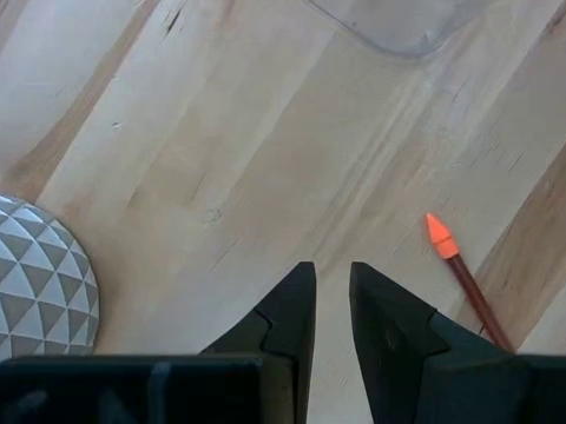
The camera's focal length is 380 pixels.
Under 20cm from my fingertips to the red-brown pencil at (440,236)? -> yes
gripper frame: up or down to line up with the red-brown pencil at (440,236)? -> down
